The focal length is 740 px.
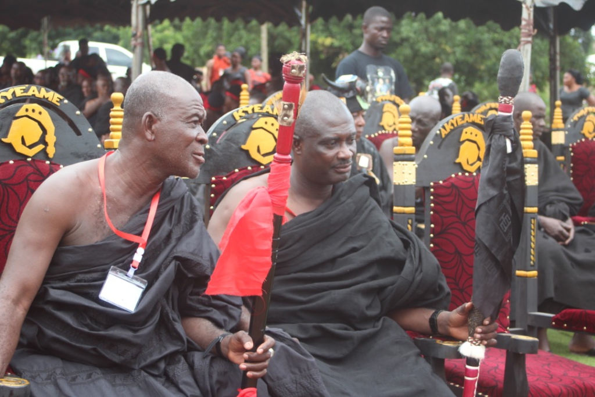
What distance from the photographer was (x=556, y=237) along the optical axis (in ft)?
17.9

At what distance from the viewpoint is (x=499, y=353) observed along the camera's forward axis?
3.56 meters

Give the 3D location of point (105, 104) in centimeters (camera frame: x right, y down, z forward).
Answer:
(-178, -87, 683)

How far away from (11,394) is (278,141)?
0.95 m

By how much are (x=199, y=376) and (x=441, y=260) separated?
177 centimetres

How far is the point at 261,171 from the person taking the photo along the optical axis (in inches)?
126

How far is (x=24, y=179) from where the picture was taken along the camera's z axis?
262cm

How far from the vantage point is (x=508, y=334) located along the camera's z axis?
305 cm

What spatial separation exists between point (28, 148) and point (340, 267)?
129 cm

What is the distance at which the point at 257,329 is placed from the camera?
209 cm

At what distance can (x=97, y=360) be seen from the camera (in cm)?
216

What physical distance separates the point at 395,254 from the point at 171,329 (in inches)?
43.7

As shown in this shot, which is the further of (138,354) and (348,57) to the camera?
(348,57)

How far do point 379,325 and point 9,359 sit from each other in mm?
1507

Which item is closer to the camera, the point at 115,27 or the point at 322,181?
the point at 322,181

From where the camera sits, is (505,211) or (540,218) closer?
(505,211)

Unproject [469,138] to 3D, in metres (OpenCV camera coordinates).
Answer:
(0.89, -0.31, 3.82)

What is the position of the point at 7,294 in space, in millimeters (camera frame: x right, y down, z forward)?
(-813, 271, 2068)

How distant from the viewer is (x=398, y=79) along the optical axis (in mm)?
8016

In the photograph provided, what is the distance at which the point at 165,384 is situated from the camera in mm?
2262

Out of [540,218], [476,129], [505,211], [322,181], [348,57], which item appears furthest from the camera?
[348,57]

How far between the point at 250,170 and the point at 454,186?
1061 mm

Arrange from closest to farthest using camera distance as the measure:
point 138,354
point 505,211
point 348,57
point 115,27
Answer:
point 138,354 → point 505,211 → point 348,57 → point 115,27
